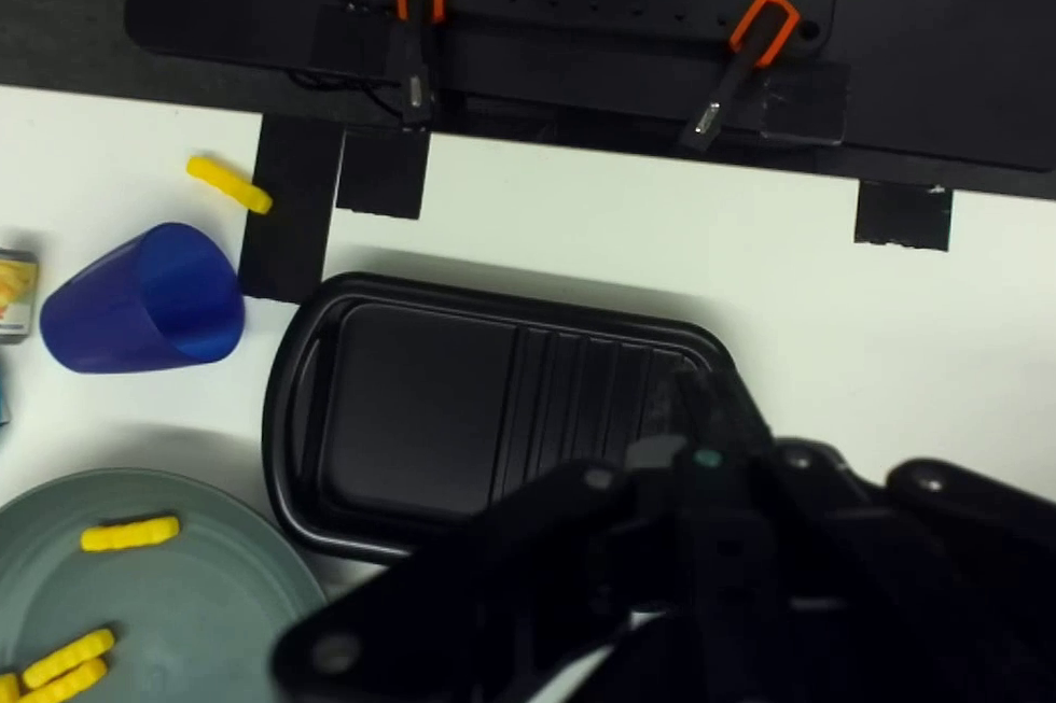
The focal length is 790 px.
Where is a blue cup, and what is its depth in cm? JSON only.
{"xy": [106, 310], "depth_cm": 40.1}
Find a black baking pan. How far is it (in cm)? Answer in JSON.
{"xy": [418, 406], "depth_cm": 44.2}
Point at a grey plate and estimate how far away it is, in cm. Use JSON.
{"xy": [198, 600], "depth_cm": 45.3}
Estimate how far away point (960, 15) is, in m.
0.459
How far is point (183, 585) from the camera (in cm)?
45.4
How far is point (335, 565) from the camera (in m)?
0.448
